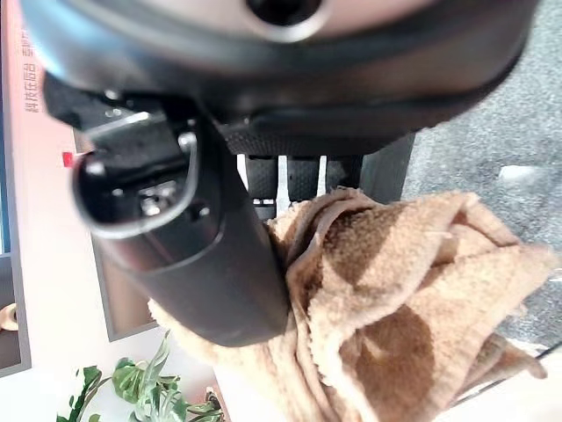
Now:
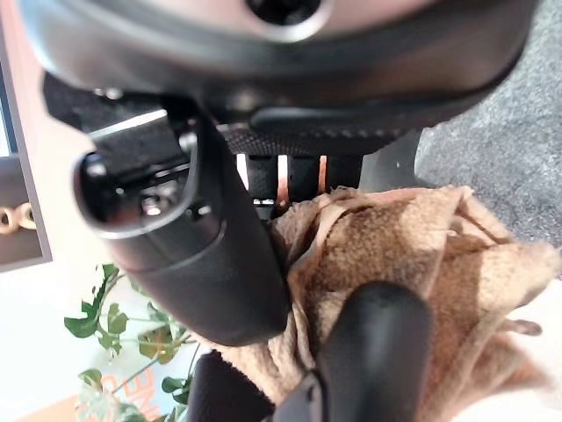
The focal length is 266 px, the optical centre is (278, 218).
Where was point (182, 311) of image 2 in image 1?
on the gripper
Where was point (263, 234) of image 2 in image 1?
on the gripper
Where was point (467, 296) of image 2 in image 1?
moved
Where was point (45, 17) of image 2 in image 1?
on the gripper
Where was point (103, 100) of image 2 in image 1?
on the gripper
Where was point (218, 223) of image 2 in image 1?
on the gripper
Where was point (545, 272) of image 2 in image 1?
moved
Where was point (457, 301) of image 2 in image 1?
moved
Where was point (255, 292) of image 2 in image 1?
on the gripper
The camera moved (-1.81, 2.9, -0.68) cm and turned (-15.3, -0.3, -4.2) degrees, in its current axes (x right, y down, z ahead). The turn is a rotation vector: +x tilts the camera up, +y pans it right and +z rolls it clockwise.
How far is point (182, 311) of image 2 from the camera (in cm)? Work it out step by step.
In image 1: it moves with the camera, so can't triangulate
Estimated depth: about 7.4 cm
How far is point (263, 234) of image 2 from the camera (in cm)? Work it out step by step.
In image 1: it moves with the camera, so can't triangulate
Estimated depth: about 8.1 cm
